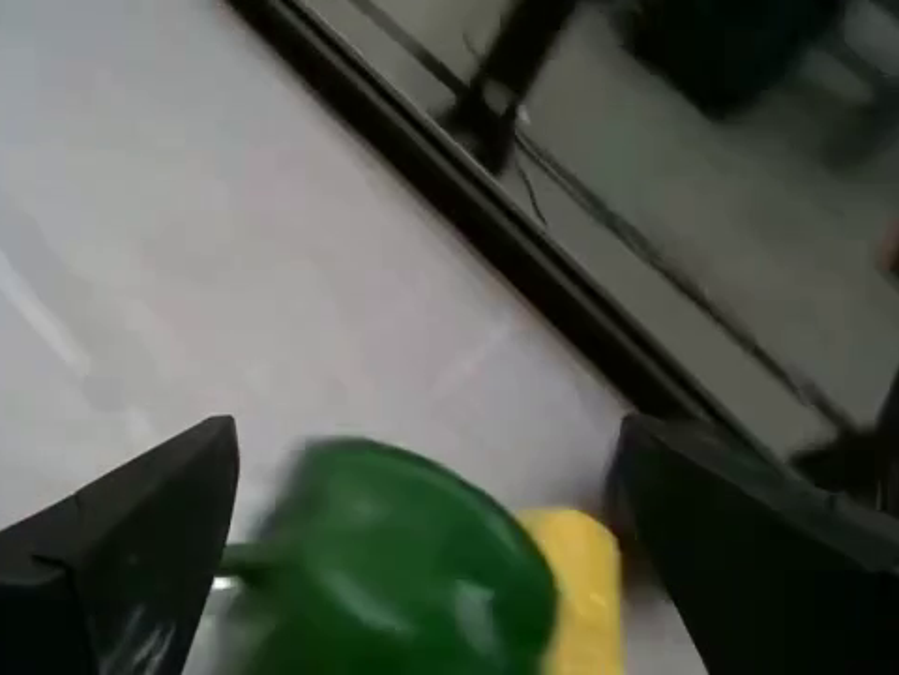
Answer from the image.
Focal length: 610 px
Prompt: Tell me how far the end effector's fingertips are from the green pepper near (403, 552).
A: 0.041 meters B: 0.019 meters C: 0.009 meters D: 0.087 meters
Response: A

